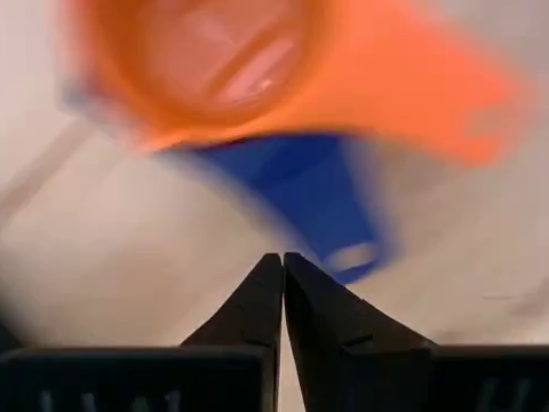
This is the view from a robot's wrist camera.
### camera to the surface at (319, 332) distance pls
Use inches. Leave out the unit.
2.7

### In this picture, how far from the camera is the surface at (247, 236)? Use inches. Leave out the unit.
6.8

### How far away does the surface at (230, 166) sit from the point where this was shot? Use inches. Leave out the unit.
6.5

